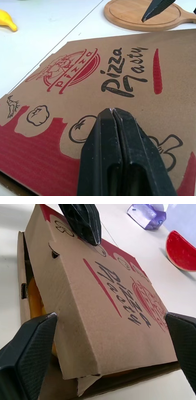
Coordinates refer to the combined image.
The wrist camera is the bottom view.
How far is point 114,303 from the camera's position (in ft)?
0.437

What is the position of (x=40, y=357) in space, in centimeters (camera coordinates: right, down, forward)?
(-2.6, 2.6, 7.3)

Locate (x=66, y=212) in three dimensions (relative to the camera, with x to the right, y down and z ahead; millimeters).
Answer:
(-33, -93, 165)

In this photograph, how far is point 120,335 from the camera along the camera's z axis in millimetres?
105

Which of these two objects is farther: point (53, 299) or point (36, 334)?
point (53, 299)

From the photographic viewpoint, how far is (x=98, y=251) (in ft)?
0.604

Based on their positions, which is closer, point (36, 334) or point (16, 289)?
point (36, 334)

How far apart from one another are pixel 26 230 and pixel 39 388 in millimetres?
160

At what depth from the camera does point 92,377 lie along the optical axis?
88 millimetres

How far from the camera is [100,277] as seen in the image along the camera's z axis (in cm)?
14.8

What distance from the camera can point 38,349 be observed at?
0.071 m

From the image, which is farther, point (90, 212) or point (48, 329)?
point (90, 212)

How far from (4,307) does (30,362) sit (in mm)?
118

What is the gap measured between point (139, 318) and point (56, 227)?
4.48 inches

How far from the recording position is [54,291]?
111 millimetres

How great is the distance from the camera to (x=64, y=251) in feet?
0.406
